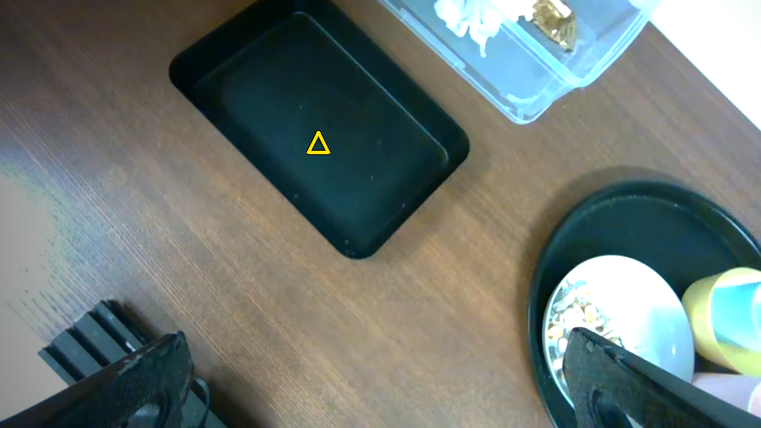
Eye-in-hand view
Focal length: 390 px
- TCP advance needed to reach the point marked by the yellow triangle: 13 in.
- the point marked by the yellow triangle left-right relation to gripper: Left.
